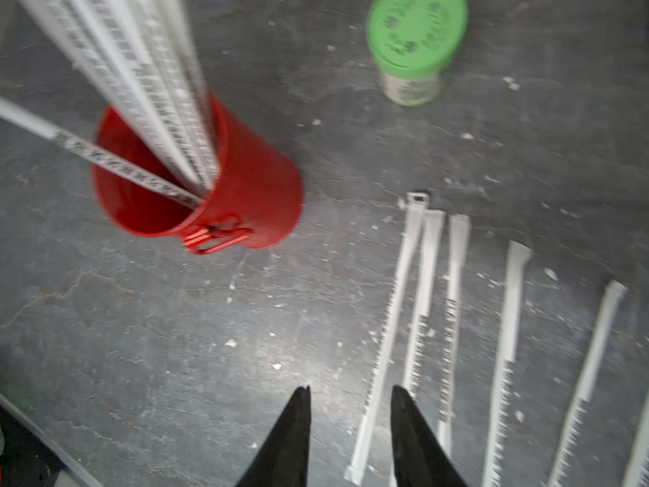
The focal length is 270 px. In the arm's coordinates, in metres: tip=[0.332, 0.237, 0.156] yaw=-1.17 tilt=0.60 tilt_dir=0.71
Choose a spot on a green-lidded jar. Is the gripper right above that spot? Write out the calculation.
Green-lidded jar: at (415, 29)
Where the gripper would land: (388, 325)
Offset right in the picture ≈ 0.024 m
Offset up in the picture ≈ 0.203 m
Picture right, in the arm's axes = (cos(yaw), sin(yaw)) = (cos(-1.17), sin(-1.17)) = (0.390, -0.921)
Picture up, in the arm's axes = (-sin(yaw), cos(yaw)) = (0.921, 0.390)
Move = offset right × picture right + offset up × picture up = 0.024 × (0.390, -0.921) + 0.203 × (0.921, 0.390) = (0.196, 0.057) m
Goal = tip + move = (0.332, 0.237) + (0.196, 0.057) = (0.528, 0.294) m
Distance to move = √(0.196² + 0.057²) = 0.204 m
Lined up (within 0.02 m)? 0.204 ≥ 0.02, so no
